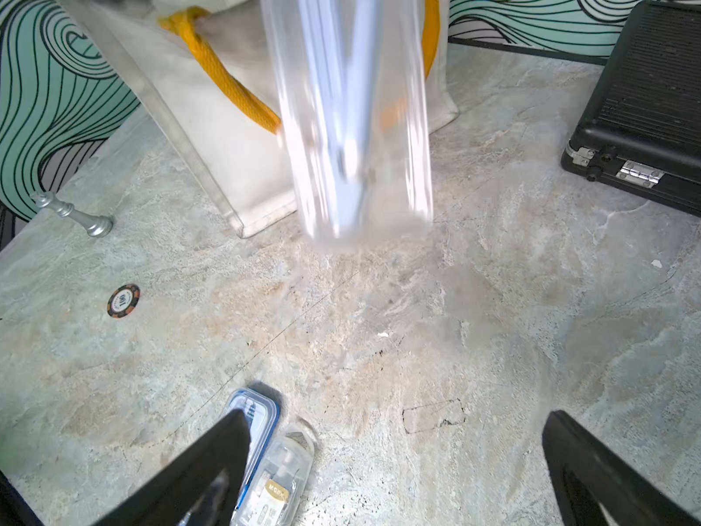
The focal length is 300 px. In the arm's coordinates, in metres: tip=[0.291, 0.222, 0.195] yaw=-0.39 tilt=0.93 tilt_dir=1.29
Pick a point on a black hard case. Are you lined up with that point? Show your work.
Black hard case: pixel (695, 108)
Going straight down, the gripper lands at: (425, 422)
Offset right in the image ≈ 0.263 m
Offset up in the image ≈ 0.244 m
Image right, in the arm's axes = (cos(yaw), sin(yaw)) = (cos(-0.39), sin(-0.39)) = (0.925, -0.380)
Image up, in the arm's axes = (-sin(yaw), cos(yaw)) = (0.380, 0.925)
Move = offset right × image right + offset up × image up = 0.263 × (0.925, -0.380) + 0.244 × (0.380, 0.925) = (0.336, 0.126) m
Target = tip + move = (0.291, 0.222) + (0.336, 0.126) = (0.627, 0.348) m
Distance to move = √(0.336² + 0.126²) = 0.359 m
Lined up (within 0.02 m)? 0.359 ≥ 0.02, so no
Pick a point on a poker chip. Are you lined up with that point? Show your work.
Poker chip: pixel (123, 302)
Going straight down, the gripper lands at: (425, 422)
Offset right in the image ≈ -0.368 m
Offset up in the image ≈ 0.120 m
Image right, in the arm's axes = (cos(yaw), sin(yaw)) = (cos(-0.39), sin(-0.39)) = (0.925, -0.380)
Image up, in the arm's axes = (-sin(yaw), cos(yaw)) = (0.380, 0.925)
Move = offset right × image right + offset up × image up = -0.368 × (0.925, -0.380) + 0.120 × (0.380, 0.925) = (-0.295, 0.251) m
Target = tip + move = (0.291, 0.222) + (-0.295, 0.251) = (-0.004, 0.473) m
Distance to move = √((-0.295)² + 0.251²) = 0.387 m
Lined up (within 0.02 m)? 0.387 ≥ 0.02, so no
